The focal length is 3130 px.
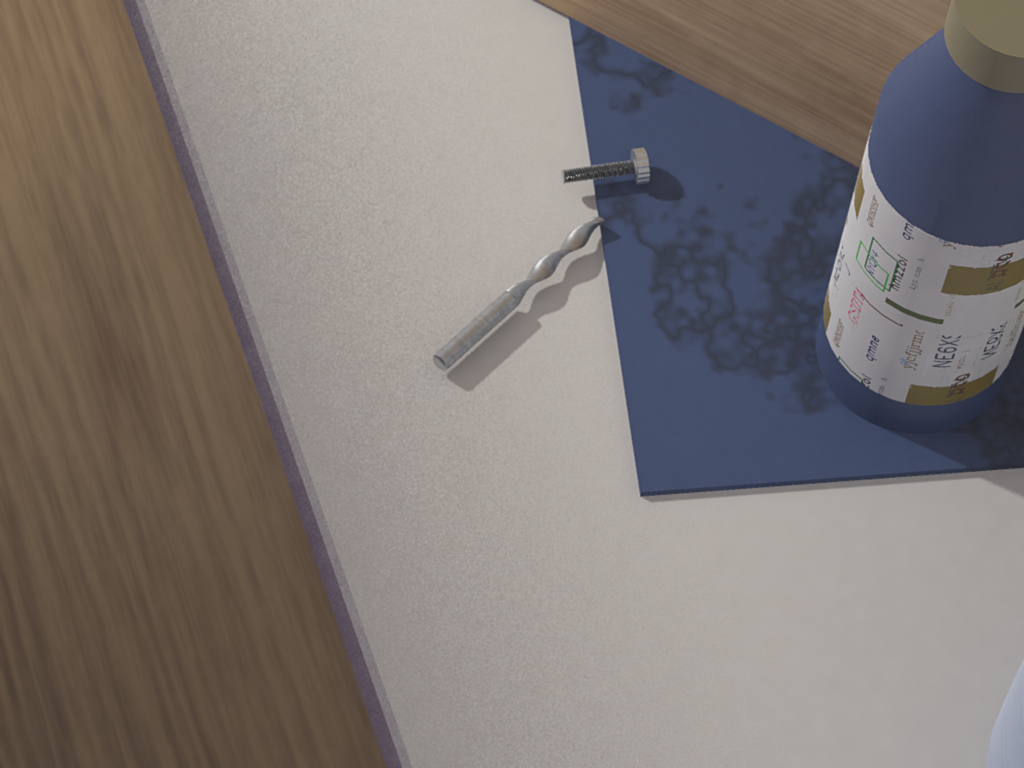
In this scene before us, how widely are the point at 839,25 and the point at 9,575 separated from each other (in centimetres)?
86.9

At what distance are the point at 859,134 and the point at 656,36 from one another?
0.203 feet

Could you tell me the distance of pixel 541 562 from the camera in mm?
777

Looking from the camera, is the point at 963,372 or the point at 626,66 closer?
the point at 963,372

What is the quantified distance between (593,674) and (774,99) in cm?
17.2

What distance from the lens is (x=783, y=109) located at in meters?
0.837

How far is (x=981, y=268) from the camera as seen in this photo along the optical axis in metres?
0.729

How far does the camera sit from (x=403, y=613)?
76.8 centimetres

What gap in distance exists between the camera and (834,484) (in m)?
0.792

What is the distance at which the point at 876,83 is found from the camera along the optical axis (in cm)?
80.6

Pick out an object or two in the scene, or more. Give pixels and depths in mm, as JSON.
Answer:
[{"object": "bolt", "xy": [613, 169], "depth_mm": 827}]

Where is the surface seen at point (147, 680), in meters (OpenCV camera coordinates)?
(-0.181, 0.147, 1.551)

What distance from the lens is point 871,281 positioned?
753 millimetres

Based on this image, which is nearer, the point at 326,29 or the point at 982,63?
the point at 982,63

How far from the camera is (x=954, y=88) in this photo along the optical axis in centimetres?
69.4

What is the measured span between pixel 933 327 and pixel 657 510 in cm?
8.6

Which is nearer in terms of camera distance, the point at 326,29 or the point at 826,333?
the point at 826,333

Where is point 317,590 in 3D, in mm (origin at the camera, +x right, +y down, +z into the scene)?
(-98, 104, 1581)
